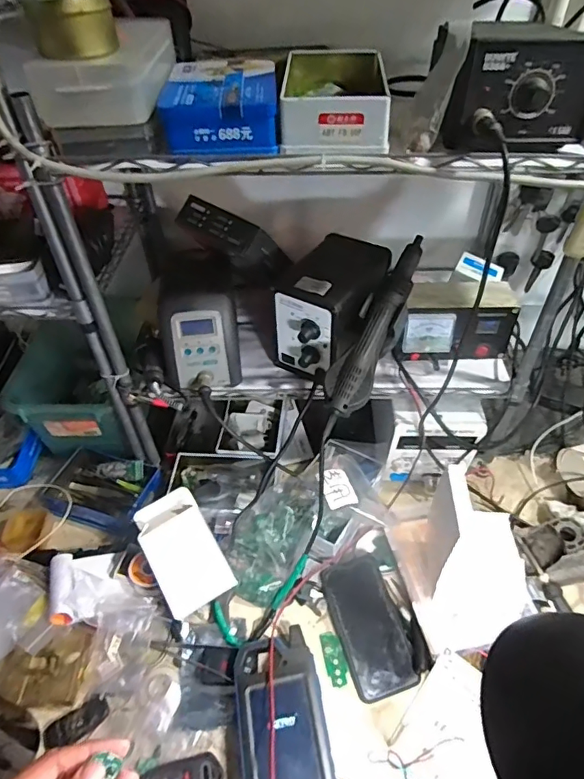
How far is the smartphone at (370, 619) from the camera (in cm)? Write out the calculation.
Edge pixels: (344, 559), (393, 695)
True size across the line of sight ≈ 18.2 cm
Size in the image = √((393 − 344)² + (695 − 559)²) = 145 px
Focal length ≈ 510 px
Distance from the camera = focal length × true size ÷ size in the image = 510 × 18.2 ÷ 145 = 64.0 cm
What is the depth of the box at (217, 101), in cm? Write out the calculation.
Edge pixels: (156, 107), (278, 107)
True size across the line of sight ≈ 11.8 cm
Size in the image = 278 − 156 = 122 px
Distance from the camera = focal length × true size ÷ size in the image = 510 × 11.8 ÷ 122 = 49.3 cm
